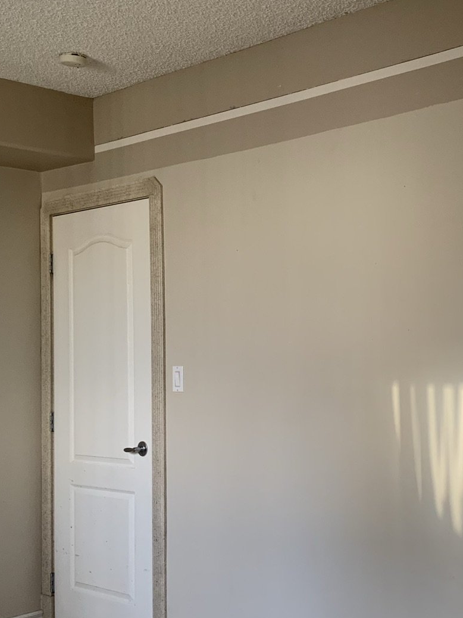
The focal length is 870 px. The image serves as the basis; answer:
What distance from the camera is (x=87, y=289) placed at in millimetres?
4439

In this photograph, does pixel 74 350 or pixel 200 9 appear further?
pixel 74 350

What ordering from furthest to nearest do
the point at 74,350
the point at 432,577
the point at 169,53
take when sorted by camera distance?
the point at 74,350 → the point at 169,53 → the point at 432,577

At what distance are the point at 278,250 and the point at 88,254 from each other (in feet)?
4.20

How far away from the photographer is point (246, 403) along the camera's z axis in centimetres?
364

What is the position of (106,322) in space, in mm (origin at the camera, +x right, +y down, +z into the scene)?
(-610, 65, 4327)

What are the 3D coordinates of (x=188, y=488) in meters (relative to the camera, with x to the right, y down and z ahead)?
(-0.19, 0.80, 3.86)

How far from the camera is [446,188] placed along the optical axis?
2.99 m

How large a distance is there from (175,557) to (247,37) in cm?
228

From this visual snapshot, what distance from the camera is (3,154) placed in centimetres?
428

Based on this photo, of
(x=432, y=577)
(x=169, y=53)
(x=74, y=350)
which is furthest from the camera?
(x=74, y=350)

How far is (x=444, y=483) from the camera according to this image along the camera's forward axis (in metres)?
2.96

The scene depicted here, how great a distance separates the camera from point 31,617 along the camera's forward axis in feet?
14.9

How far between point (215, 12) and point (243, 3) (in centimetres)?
14

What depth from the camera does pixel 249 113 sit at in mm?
3680

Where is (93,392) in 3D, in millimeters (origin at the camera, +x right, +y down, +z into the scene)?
(-683, 416, 4384)

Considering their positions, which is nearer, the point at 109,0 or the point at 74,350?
the point at 109,0

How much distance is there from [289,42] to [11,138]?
1.43m

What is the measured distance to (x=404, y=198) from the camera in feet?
10.2

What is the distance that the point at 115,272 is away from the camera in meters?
4.29

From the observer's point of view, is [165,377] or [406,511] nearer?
[406,511]

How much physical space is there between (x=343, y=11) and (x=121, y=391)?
2.04m

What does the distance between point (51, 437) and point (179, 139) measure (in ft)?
5.65
